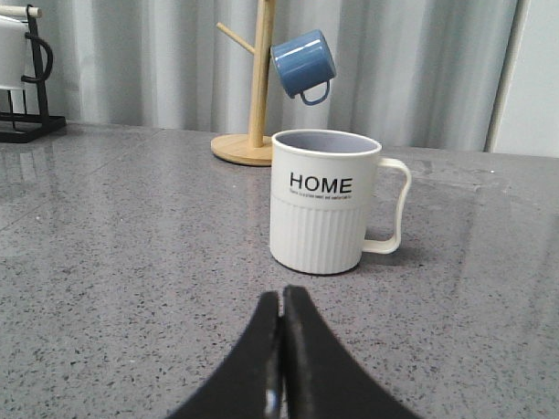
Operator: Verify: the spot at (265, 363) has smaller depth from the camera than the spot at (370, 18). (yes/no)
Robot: Yes.
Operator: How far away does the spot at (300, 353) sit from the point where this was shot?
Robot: Approx. 8.3 cm.
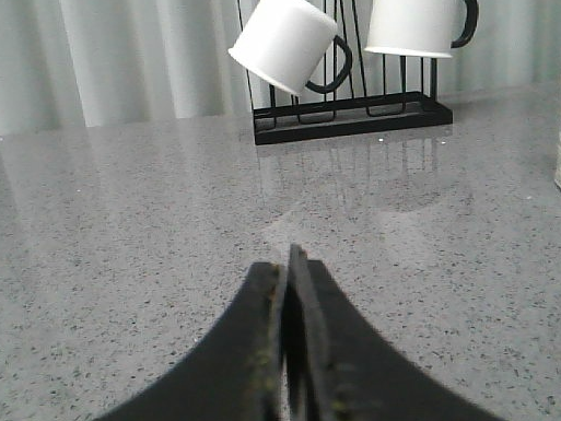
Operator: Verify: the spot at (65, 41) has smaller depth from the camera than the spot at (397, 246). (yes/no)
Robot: No.
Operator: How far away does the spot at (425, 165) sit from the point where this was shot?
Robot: Approx. 49.7 cm.
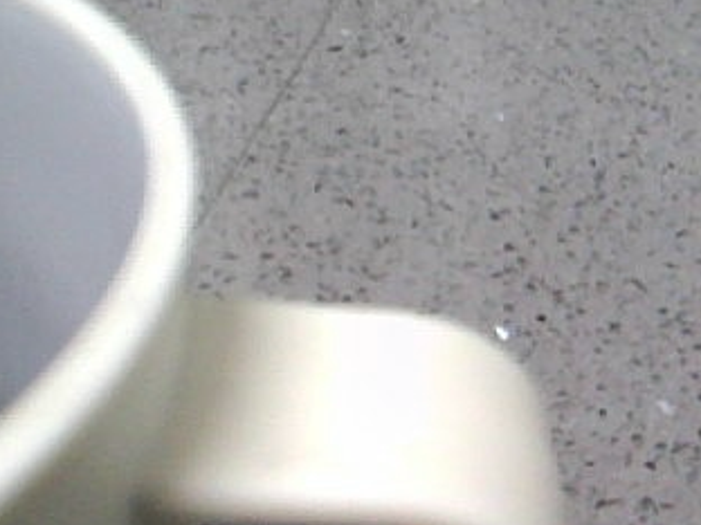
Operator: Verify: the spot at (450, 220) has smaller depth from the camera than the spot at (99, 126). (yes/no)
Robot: No.
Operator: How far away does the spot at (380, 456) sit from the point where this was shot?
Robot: Approx. 6.9 cm.
